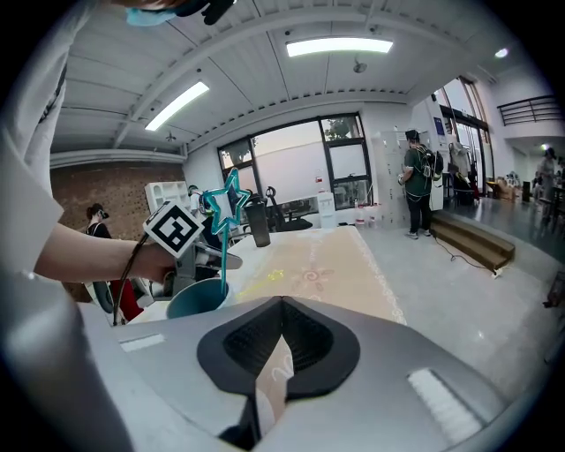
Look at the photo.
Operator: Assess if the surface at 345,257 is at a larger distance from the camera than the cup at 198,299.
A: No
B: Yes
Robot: B
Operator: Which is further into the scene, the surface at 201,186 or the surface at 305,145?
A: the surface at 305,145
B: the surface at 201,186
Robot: B
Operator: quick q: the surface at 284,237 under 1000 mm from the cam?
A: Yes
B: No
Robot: A
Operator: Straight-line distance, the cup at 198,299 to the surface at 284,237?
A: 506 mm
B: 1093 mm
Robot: A
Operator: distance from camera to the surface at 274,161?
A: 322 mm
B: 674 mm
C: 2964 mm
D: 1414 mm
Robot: C
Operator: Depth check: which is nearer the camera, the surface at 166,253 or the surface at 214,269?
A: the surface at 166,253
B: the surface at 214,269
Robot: A
